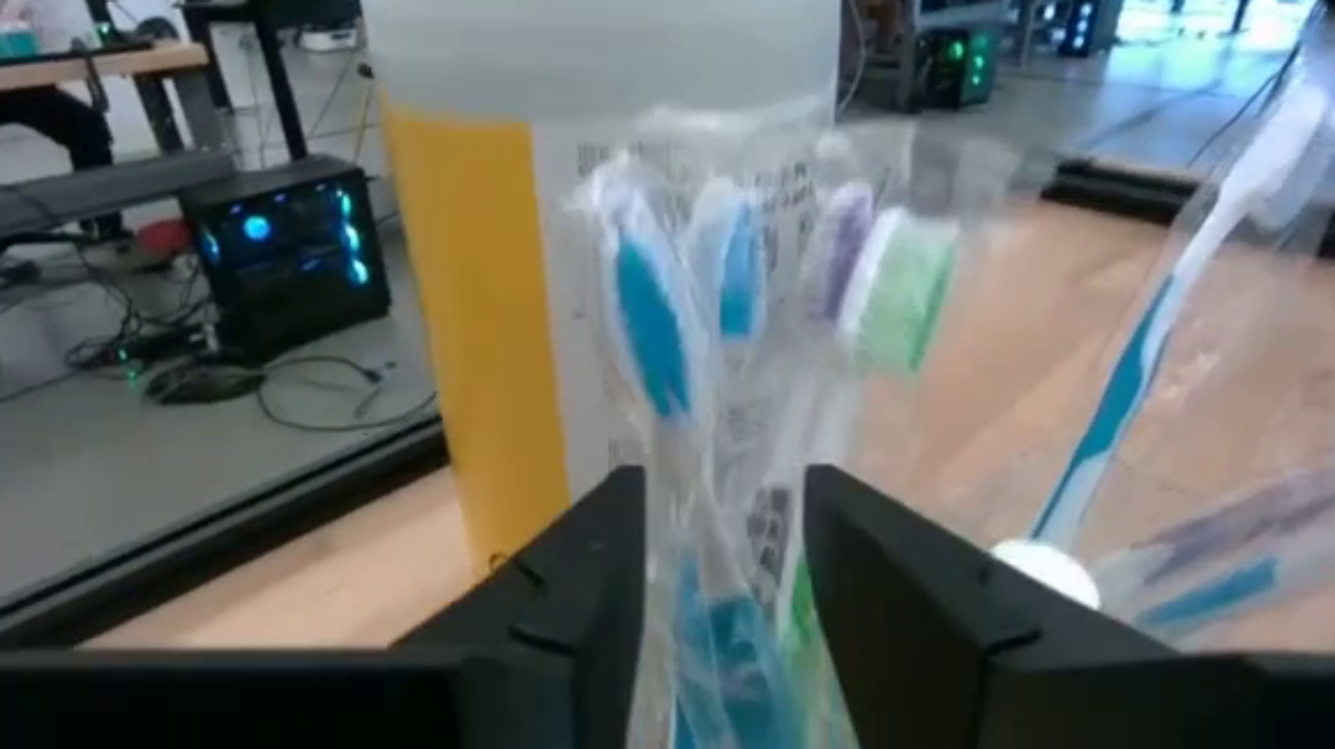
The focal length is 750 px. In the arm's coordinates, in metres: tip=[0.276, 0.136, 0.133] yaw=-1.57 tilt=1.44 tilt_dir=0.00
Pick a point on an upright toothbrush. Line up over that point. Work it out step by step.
Upright toothbrush: pixel (718, 632)
Spot straight below the gripper: (712, 685)
Offset right in the image ≈ 0.001 m
Offset up in the image ≈ 0.005 m
Image right, in the arm's axes = (cos(yaw), sin(yaw)) = (cos(-1.57), sin(-1.57)) = (0.001, -1.000)
Image up, in the arm's axes = (-sin(yaw), cos(yaw)) = (1.000, 0.001)
Move = offset right · image right + offset up · image up = 0.001 · (0.001, -1.000) + 0.005 · (1.000, 0.001) = (0.005, -0.001) m
New position = tip + move = (0.276, 0.136) + (0.005, -0.001) = (0.281, 0.135) m
Length of the move = √(0.005² + (-0.001)²) = 0.005 m
Lined up before moving (within 0.02 m)? 0.005 < 0.02, so yes
